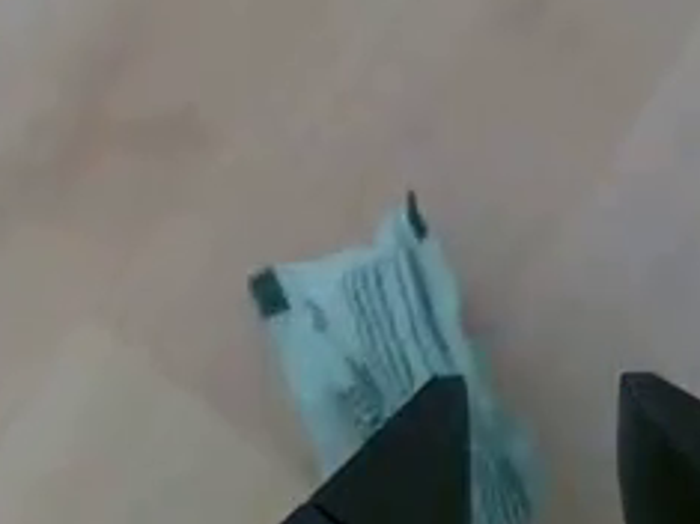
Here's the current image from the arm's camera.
Prompt: quick q: the packet at (x=391, y=361) under 0.07 m from the cam? (yes/no)
Response: no

Prompt: Say how far pixel (x=400, y=373) is from the packet at (x=391, y=361).
Response: A straight line from pixel (x=400, y=373) to the packet at (x=391, y=361) would be 0.002 m long.

Prompt: Find the real distance, not the image one, between pixel (x=28, y=516) and pixel (x=40, y=93).
Response: Taking depth into account, pixel (x=28, y=516) and pixel (x=40, y=93) are 0.060 m apart.

Prompt: If I drew a straight line from pixel (x=641, y=69) to pixel (x=180, y=209), how long would it be?
Response: The direct distance between pixel (x=641, y=69) and pixel (x=180, y=209) works out to 0.067 m.

